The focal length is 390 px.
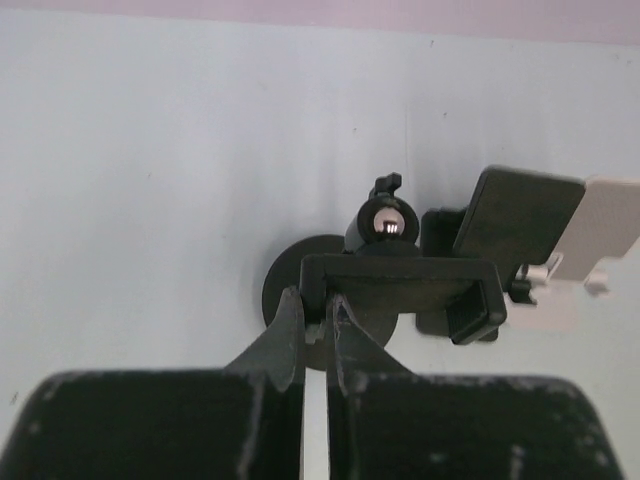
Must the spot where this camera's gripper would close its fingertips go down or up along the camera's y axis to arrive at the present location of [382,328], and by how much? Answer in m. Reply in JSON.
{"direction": "down", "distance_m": 0.053}

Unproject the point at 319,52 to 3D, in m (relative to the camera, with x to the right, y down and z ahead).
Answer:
(-0.004, -0.200, 0.407)

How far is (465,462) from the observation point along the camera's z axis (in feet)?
0.099

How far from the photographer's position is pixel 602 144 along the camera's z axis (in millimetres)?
398

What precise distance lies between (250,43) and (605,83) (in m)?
0.384

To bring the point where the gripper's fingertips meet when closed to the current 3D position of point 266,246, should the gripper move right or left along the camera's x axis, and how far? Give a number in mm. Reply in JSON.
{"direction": "left", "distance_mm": 48}

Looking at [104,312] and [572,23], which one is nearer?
[104,312]

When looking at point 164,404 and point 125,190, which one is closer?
point 164,404

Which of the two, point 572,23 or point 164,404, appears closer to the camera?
point 164,404

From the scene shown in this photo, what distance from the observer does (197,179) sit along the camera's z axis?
35.9 centimetres

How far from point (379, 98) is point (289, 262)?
7.71 inches

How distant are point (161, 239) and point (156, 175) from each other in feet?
0.205

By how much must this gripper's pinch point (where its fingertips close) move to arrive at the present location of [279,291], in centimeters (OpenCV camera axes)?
(-3.5, 2.2, 17.5)

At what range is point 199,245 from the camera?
1.122ft

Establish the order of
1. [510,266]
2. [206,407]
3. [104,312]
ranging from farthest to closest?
[104,312]
[510,266]
[206,407]

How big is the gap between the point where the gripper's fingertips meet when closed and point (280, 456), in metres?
0.094

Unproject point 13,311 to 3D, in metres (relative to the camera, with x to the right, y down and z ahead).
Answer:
(-0.253, 0.056, 0.316)

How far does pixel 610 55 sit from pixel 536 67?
3.55 inches

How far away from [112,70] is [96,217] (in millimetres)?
155

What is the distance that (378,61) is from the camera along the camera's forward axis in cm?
40.9

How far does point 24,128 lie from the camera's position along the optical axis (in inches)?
14.25

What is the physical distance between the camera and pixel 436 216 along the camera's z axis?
353 millimetres

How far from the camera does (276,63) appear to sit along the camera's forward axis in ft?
1.312

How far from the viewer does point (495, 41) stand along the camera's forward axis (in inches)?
16.77

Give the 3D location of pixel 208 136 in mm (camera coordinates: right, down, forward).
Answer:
(-110, -102, 372)

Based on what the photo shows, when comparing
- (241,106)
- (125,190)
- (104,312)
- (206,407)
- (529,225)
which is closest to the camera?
(206,407)

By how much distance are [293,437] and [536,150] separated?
418 mm
